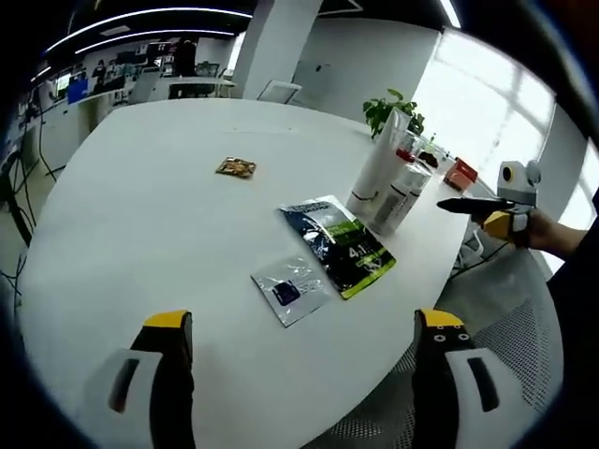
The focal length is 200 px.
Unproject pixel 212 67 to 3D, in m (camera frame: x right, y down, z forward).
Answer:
(-1.674, -2.859, 2.476)

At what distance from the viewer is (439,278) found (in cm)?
28.0

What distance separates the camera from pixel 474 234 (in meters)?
1.197

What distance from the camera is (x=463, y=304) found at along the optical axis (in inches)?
8.82

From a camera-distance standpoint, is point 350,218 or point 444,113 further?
point 444,113

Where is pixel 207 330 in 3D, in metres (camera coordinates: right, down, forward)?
(-0.081, 0.089, 0.134)

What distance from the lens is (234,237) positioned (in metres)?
0.219

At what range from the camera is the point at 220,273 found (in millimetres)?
179

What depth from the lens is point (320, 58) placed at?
99.16 inches

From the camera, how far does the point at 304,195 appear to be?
330 mm

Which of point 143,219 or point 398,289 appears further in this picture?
point 398,289

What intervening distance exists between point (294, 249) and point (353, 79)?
3126 millimetres

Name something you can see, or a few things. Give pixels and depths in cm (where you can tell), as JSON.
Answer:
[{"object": "potted green plant", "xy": [388, 108]}, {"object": "grey mesh office chair", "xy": [505, 318]}, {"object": "large round white table", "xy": [140, 215], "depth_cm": 18.8}, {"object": "thick white column", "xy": [276, 42]}]

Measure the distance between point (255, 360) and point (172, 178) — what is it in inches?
11.12

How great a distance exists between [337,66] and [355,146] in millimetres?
2792

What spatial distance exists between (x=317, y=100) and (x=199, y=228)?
340.9cm

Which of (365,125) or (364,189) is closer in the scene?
(364,189)

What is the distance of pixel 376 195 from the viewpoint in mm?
334
